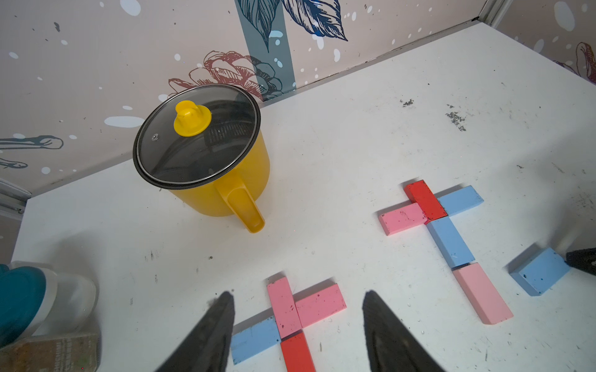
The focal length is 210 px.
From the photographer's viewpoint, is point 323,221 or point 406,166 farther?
point 406,166

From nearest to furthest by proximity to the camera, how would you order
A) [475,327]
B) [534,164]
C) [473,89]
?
[475,327] < [534,164] < [473,89]

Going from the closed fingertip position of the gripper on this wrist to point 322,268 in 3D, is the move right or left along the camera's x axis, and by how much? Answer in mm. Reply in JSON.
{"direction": "right", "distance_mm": 38}

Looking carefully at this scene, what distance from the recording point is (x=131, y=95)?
0.392 meters

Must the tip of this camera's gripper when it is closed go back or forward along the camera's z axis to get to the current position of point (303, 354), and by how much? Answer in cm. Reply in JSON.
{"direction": "forward", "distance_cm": 14.9}

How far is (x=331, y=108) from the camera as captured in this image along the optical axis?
0.447 meters

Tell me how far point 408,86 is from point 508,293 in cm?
38.2

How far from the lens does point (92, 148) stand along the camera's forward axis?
0.432m

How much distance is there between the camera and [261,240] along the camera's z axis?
328 mm

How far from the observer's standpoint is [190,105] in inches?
10.08

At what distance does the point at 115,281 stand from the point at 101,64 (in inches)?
12.88

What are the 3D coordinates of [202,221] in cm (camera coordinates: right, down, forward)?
(-15.9, 6.2, 35.3)

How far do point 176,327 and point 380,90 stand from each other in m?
0.538

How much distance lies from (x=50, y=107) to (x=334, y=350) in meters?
0.570

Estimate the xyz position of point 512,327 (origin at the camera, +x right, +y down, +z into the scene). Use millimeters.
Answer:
(257, 163, 249)

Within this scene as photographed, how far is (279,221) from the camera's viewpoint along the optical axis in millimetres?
339

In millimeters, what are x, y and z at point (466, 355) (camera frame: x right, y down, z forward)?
(197, 188, 242)

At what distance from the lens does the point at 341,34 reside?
471 mm

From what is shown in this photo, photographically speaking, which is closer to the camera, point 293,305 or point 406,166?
point 293,305

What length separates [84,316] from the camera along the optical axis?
0.288m

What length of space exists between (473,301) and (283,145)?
1.163 ft

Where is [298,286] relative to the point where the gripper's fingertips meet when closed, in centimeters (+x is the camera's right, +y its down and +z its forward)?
(0.2, 8.6, 19.6)

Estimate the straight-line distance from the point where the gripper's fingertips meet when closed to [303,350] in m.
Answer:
0.203

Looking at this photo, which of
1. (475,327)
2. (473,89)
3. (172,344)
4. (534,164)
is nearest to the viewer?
(475,327)

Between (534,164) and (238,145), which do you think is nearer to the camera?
(238,145)

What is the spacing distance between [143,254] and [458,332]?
0.451m

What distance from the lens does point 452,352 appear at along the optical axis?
0.243 m
